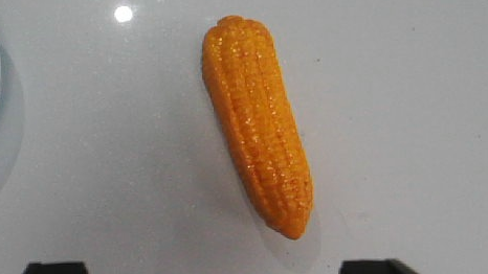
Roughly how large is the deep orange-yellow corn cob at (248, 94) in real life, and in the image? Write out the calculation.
Real span ≈ 13.5 cm
Edges: (226, 17), (289, 237)
Span in pixels = sqrt((289 - 226)^2 + (237 - 17)^2) = 229 px
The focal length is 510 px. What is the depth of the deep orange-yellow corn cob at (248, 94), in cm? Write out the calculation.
Distance = focal length * real span / span in pixels = 510 * 13.5 / 229 = 30.1 cm
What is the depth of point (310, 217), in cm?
31.5
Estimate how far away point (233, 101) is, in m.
0.295
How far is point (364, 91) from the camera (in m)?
0.335
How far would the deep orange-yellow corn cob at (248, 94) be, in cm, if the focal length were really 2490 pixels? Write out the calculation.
Distance = focal length * real span / span in pixels = 2490 * 13.5 / 229 = 146.8 cm
